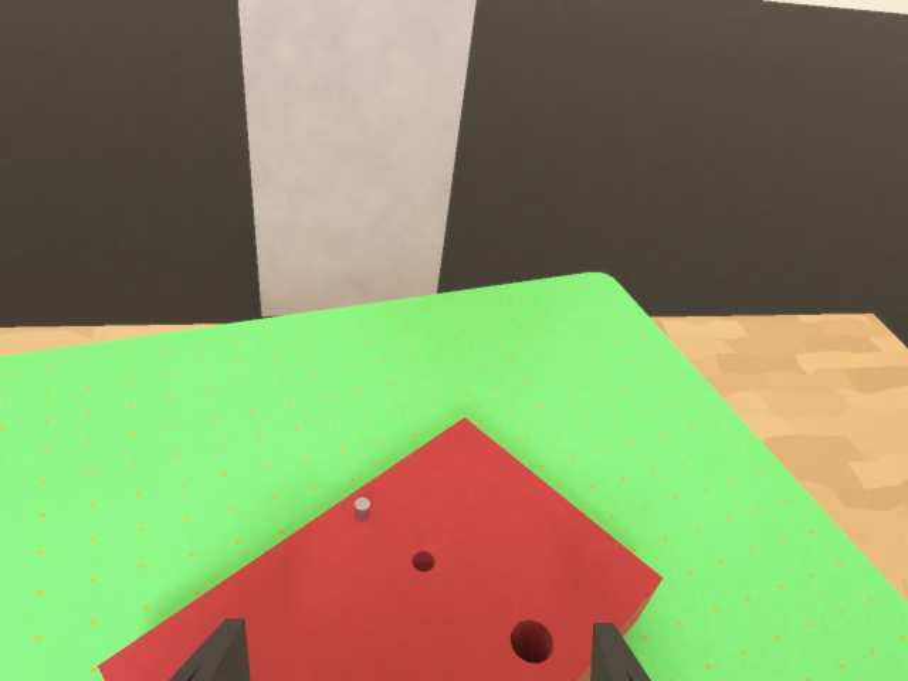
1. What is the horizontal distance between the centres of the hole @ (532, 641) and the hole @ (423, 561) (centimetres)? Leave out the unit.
3.9
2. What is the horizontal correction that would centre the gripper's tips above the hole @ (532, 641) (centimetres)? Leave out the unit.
4.5
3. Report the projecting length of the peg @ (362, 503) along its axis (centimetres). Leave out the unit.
0.6
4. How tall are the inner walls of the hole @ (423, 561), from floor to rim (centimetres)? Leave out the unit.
0.7
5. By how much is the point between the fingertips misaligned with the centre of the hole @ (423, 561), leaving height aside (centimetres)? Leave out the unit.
5.1
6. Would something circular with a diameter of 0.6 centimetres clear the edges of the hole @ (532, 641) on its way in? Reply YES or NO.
YES.
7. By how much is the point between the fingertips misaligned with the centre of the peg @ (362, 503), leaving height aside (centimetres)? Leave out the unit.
6.8
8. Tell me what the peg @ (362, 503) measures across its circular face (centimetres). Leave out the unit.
0.5
